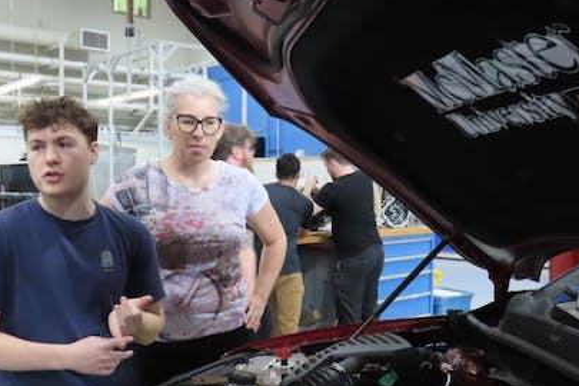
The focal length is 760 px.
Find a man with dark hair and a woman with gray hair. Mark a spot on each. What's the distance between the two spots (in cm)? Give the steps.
Man with dark hair: at (56, 295), depth ≈ 151.2 cm
Woman with gray hair: at (200, 235), depth ≈ 189.3 cm
Offset in the image plane ≈ 30.2 cm
Depth offset = 189.3 - 151.2 = 38.1 cm
Total distance = √(offset in the image plane² + depth offset²) = √(30.2² + 38.1²) = 48.6 cm
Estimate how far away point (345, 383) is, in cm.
129.8
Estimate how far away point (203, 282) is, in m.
1.903
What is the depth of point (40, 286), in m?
1.512
